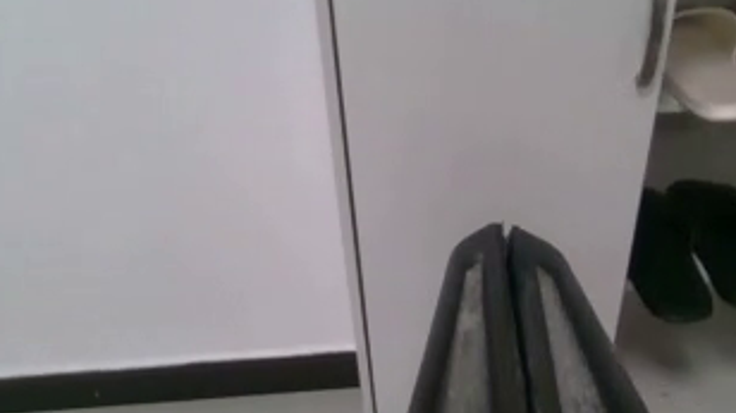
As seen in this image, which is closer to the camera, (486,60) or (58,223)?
(486,60)

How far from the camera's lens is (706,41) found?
0.597 metres

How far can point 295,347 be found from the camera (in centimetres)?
94.6

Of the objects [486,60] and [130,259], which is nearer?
[486,60]

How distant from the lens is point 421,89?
0.485 meters

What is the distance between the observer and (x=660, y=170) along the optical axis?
805 mm

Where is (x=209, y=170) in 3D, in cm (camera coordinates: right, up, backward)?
(-15.3, 3.3, -80.0)

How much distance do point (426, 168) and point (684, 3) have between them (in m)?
0.355

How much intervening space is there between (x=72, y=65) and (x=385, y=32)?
383 millimetres

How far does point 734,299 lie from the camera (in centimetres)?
63.8

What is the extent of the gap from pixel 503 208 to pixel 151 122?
37.8 cm

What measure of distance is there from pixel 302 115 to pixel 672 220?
360mm

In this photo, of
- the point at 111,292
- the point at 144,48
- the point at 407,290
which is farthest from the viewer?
the point at 111,292

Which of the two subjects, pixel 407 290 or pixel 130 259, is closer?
pixel 407 290

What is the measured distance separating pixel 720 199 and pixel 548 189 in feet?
0.887

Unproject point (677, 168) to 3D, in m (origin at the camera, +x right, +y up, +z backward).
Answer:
(0.325, 0.041, -0.807)

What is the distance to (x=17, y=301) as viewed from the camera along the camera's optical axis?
2.924 feet

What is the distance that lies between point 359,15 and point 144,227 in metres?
0.462

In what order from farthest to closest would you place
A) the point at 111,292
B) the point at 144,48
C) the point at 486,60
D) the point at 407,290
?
1. the point at 111,292
2. the point at 144,48
3. the point at 407,290
4. the point at 486,60

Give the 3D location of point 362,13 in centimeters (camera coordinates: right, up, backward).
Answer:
(-0.2, 10.7, -45.4)

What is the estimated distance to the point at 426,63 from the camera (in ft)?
1.557

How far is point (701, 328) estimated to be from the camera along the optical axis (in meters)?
0.857

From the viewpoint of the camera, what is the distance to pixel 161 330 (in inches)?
36.37
